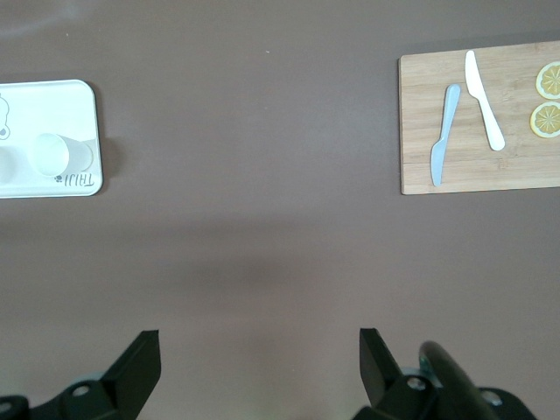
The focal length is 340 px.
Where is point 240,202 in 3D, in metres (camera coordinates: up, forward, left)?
(0.017, 0.645, 0.079)

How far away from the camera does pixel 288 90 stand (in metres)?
0.610

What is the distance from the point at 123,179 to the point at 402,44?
1.880 feet

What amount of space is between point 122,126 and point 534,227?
30.82 inches

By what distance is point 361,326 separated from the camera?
653mm

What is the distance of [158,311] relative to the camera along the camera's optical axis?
68.9cm

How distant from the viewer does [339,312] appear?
0.654 metres

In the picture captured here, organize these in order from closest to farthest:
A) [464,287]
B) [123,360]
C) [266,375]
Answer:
[123,360], [464,287], [266,375]

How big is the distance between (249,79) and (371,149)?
0.254m

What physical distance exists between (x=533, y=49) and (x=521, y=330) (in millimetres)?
497

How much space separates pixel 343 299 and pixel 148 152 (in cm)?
46.9

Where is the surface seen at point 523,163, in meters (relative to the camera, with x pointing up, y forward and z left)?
(0.084, 0.581, -0.419)

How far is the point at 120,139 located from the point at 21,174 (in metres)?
0.224

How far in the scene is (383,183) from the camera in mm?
616

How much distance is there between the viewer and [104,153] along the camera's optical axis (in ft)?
2.156

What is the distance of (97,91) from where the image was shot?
0.643 meters

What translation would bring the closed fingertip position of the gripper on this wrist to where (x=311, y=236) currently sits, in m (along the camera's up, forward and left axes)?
(0.012, 0.476, -0.067)

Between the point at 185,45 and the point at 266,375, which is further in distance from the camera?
the point at 266,375

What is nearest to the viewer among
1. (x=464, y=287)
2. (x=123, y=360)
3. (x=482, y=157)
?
(x=123, y=360)

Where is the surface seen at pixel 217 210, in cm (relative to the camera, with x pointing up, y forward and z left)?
(0.2, 65.1, 12.4)

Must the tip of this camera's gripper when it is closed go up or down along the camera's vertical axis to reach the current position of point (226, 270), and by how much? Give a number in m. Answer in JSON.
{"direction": "down", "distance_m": 0.057}

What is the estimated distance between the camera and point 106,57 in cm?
63.3

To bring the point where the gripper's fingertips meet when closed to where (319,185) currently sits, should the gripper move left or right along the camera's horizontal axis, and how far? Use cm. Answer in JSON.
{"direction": "right", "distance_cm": 8.1}

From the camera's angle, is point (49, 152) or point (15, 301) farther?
point (15, 301)

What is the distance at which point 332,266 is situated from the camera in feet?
2.112

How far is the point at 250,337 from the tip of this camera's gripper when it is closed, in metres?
0.551
